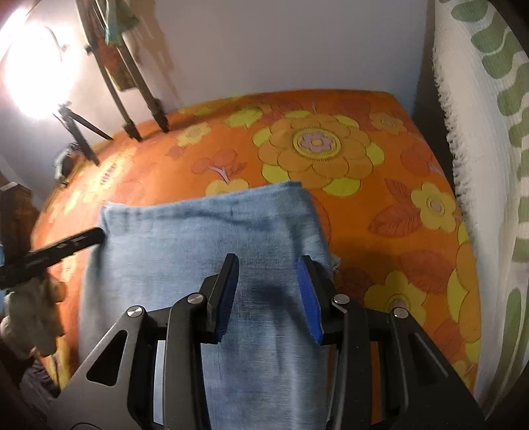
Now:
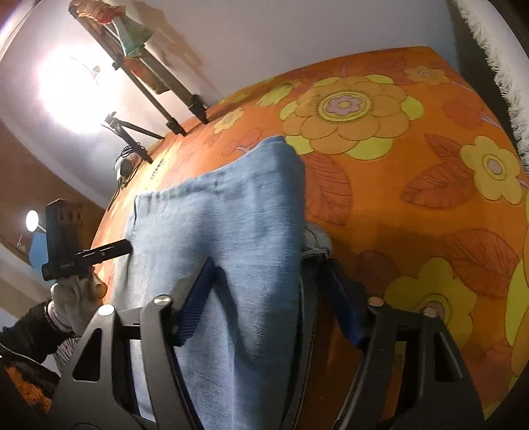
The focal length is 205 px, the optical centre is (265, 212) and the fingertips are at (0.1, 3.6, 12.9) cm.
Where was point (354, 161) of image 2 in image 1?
[329, 197]
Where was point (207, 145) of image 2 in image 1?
[171, 158]
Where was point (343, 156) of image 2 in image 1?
[319, 191]
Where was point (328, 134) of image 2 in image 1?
[305, 169]
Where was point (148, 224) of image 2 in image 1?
[126, 244]
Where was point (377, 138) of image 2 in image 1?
[347, 178]
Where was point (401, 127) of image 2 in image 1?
[366, 170]
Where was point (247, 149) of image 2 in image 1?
[223, 170]
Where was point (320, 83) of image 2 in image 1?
[292, 115]
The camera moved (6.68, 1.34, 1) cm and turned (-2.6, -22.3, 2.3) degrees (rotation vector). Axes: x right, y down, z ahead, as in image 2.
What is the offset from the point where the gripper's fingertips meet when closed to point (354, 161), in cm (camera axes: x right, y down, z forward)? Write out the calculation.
Same point in image 1: (329, 197)
Lens distortion: small
With the camera's turn undone = (329, 197) rotated by (2.6, 22.3, -2.3) degrees = (434, 178)
Shift in x = 434 - 354 = 80 px
Pixels from centre = 434 - 265 = 169 px
Depth = (focal length · move right - pixels from centre · move ahead) / shift = (205 · 6.68 - 169 · 1) / 80 = (1369.4 - 169) / 80 = 1200.4 / 80 = 15.0 cm
Right of the camera ≈ 7.1 cm
Down from the camera ≈ -4.1 cm
From the fingertips = (right, down, depth) - fingertips = (7.1, -4.1, 15.0) - (0.1, 3.6, 12.9) = (7.0, -7.7, 2.1) cm
Between the fingers? no
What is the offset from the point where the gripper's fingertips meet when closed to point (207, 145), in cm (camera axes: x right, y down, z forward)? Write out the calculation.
Same point in image 1: (171, 158)
Lens distortion: too large to triangulate
Depth by eye ≈ 32.7 cm
Right of the camera ≈ -9.9 cm
Down from the camera ≈ -11.5 cm
From the fingertips = (right, down, depth) - fingertips = (-9.9, -11.5, 32.7) - (0.1, 3.6, 12.9) = (-10.0, -15.1, 19.8) cm
Between the fingers? no
